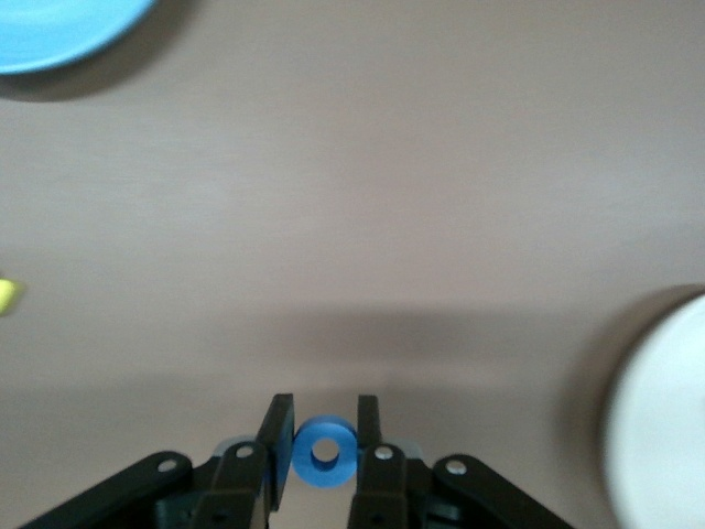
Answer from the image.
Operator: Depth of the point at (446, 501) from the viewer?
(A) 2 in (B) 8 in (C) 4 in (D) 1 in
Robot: C
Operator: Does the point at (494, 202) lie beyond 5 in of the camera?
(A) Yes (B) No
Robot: A
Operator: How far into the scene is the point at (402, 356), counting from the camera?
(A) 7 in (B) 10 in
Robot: B
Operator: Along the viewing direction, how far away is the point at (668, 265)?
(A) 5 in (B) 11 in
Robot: B
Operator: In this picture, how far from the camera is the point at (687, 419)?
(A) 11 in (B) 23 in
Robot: A
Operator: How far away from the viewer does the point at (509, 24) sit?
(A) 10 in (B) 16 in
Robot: A
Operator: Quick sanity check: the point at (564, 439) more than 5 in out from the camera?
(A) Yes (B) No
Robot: A
